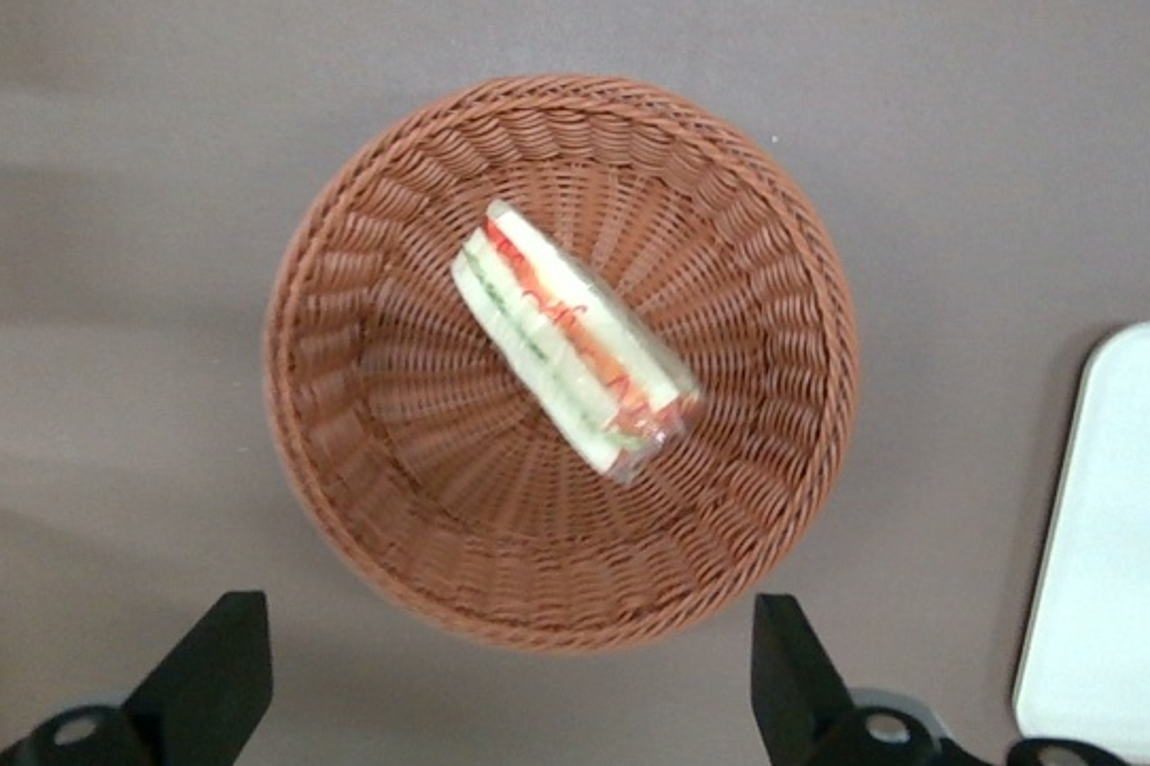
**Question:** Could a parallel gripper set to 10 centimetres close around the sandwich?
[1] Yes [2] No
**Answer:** 1

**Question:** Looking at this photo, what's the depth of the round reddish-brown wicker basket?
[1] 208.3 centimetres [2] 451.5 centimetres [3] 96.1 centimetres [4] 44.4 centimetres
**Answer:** 4

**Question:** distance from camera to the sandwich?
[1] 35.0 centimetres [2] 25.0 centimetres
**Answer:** 1

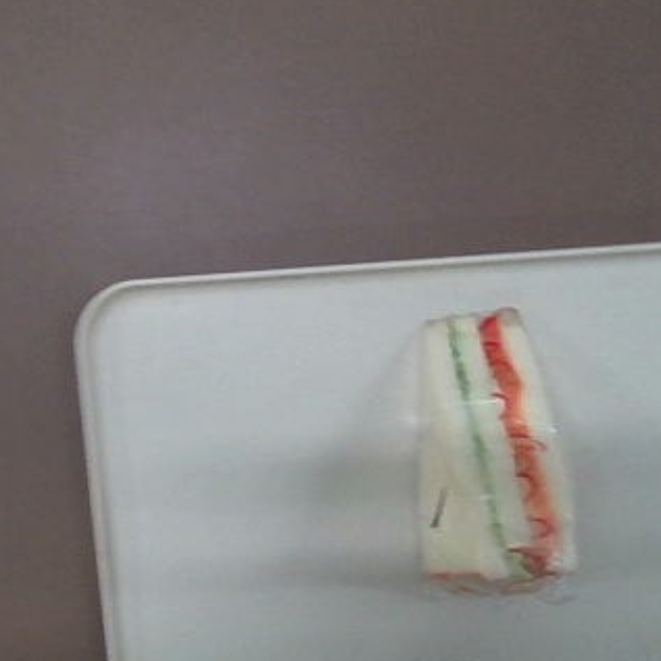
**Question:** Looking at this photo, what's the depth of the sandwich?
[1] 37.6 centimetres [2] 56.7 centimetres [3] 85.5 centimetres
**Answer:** 1

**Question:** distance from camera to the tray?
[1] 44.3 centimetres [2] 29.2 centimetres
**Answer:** 1

